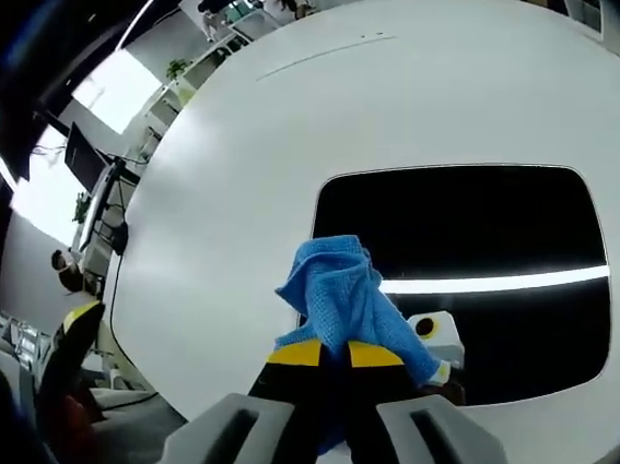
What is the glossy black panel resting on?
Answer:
the white table
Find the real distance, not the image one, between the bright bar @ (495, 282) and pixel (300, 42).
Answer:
The actual distance between the bright bar @ (495, 282) and pixel (300, 42) is close to 624 mm.
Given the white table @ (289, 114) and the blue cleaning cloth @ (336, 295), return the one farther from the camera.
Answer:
Of the white table @ (289, 114) and the blue cleaning cloth @ (336, 295), the one with the larger depth is the white table.
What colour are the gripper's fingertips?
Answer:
black and yellow
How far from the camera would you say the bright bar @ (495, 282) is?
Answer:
From the viewpoint of this photo, the bright bar @ (495, 282) is 99 mm away.
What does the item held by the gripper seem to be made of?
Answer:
It seems to be made of woven fabric.
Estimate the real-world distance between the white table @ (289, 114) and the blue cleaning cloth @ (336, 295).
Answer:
Taking depth into account, the white table @ (289, 114) and the blue cleaning cloth @ (336, 295) are 251 mm apart.
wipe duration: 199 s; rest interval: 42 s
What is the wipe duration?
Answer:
199 s
